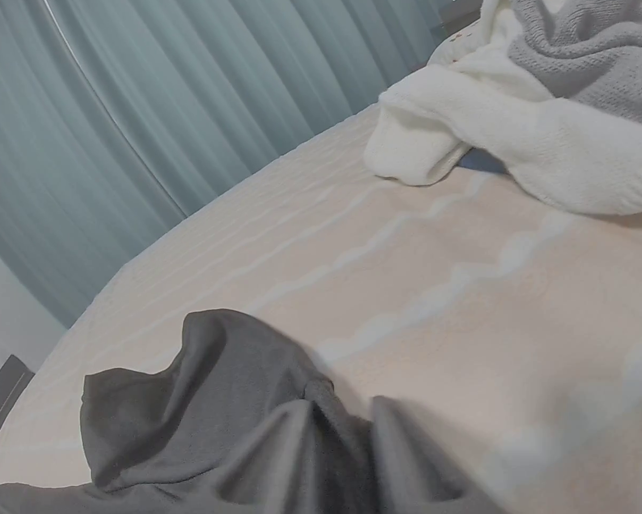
Prompt: Say how far the surface at (285, 27) is from the surface at (300, 349).
(a) 74.6 centimetres (b) 135.9 centimetres (c) 247.7 centimetres
Response: b

Prompt: Estimate how far from the lens the surface at (285, 27) is.
(a) 55.1 centimetres (b) 98.6 centimetres (c) 30.8 centimetres
Response: b

Prompt: How much farther from the viewer is the surface at (231, 247) than the surface at (300, 349)?
(a) 12.7 centimetres (b) 23.1 centimetres
Response: b

Prompt: Is the surface at (352, 41) more than 200 centimetres from where the picture was taken?
(a) Yes (b) No
Response: b

Prompt: What's the range from the camera to the surface at (123, 262)?
(a) 150.6 centimetres (b) 239.5 centimetres
Response: a

Prompt: How far back from the lens is the surface at (350, 53)?
(a) 291.5 centimetres (b) 64.0 centimetres (c) 175.9 centimetres (d) 106.1 centimetres
Response: d

Prompt: Judging from the image, how far is the surface at (352, 41) from the surface at (123, 262)?
(a) 102.2 centimetres (b) 59.4 centimetres (c) 175.7 centimetres (d) 302.1 centimetres
Response: c

Prompt: Measure the straight-line distance from the surface at (350, 53) to the surface at (287, 88).
(a) 57.8 centimetres (b) 18.5 centimetres (c) 32.7 centimetres
Response: c

